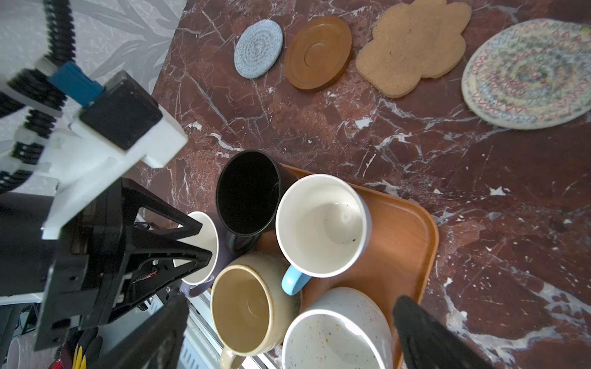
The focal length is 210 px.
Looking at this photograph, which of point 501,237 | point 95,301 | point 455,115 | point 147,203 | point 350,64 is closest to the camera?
point 95,301

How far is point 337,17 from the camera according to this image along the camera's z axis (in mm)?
310

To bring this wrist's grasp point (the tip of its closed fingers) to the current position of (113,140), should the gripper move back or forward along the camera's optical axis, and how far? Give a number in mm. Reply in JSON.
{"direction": "forward", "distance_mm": 20}

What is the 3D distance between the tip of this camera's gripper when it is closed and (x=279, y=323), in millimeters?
143

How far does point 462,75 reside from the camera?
0.785ft

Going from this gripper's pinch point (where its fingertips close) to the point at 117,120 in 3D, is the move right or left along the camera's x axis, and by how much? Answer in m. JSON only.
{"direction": "left", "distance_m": 0.089}

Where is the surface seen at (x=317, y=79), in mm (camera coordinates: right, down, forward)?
(46, -150, 314)

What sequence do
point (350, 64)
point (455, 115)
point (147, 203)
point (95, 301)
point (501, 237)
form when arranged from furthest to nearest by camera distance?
point (350, 64) → point (455, 115) → point (501, 237) → point (147, 203) → point (95, 301)

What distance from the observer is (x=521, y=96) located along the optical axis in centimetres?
20.8

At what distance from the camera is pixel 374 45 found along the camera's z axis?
0.28m

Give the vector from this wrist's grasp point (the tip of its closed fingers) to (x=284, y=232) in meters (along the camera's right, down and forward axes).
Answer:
(-0.002, -0.008, 0.109)

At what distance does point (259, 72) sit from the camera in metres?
0.38

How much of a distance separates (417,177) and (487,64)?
0.432 ft

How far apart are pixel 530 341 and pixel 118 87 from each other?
0.36 m

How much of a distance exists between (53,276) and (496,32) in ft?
1.39

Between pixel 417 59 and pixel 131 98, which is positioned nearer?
pixel 131 98

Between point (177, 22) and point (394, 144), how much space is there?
2.209 ft

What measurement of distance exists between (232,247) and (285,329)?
113 millimetres

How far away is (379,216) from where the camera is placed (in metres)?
0.25

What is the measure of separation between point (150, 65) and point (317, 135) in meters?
0.56

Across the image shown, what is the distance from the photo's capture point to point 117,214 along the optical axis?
143 millimetres

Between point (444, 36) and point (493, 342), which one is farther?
point (444, 36)

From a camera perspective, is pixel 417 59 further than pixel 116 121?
Yes

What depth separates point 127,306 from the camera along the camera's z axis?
0.504 feet

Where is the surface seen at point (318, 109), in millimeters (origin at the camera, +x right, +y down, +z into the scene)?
(47, -109, 317)

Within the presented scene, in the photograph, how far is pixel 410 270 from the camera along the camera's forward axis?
23.2cm

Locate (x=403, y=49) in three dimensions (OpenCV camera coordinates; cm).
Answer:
(14.8, -16.3, 26.6)
